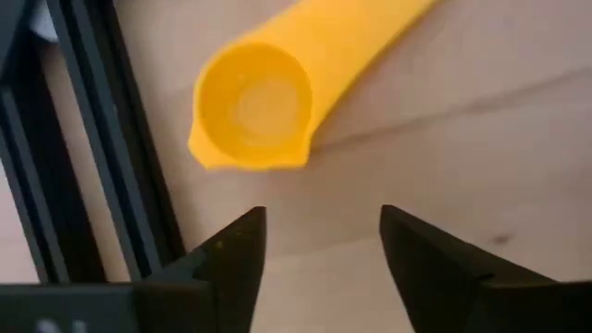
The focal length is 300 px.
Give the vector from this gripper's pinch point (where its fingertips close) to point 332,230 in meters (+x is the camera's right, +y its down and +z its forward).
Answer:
(0.006, 0.010, 0.035)

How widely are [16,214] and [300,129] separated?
0.584 ft

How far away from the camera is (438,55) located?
129 millimetres

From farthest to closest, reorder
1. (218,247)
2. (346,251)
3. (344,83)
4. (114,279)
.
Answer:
(114,279) > (346,251) > (344,83) > (218,247)

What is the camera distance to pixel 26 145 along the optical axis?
6.25 inches

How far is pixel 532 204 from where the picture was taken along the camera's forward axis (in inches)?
4.99

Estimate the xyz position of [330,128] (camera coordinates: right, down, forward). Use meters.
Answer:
(0.015, -0.019, 0.141)

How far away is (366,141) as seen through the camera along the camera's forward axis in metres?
0.14

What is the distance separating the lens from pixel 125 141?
0.483 ft

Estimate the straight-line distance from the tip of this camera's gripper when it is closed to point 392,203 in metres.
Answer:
0.04

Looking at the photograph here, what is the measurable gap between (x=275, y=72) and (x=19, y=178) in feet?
0.51

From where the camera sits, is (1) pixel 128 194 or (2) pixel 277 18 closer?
(2) pixel 277 18

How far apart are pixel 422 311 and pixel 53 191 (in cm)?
18.9

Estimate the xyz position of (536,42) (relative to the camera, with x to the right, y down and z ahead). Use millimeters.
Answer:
(97, -52, 121)

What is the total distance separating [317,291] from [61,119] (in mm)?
173

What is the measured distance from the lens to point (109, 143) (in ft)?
0.50

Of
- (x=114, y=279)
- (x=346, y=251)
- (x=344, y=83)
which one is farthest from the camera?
(x=114, y=279)

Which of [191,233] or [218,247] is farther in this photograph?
[191,233]

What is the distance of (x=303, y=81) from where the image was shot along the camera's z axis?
12.8cm

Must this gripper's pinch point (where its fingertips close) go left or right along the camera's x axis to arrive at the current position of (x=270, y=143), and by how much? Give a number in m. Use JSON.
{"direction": "left", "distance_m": 0.023}

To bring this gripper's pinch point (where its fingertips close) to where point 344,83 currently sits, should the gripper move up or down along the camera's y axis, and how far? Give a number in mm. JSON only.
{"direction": "up", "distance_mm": 55}

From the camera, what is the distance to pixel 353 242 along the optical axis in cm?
14.3

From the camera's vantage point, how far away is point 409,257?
8.4 cm

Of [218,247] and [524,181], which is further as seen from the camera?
[524,181]

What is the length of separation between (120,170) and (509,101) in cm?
18.3

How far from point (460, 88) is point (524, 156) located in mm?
39

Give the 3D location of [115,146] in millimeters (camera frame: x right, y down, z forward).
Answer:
(-91, -11, 147)
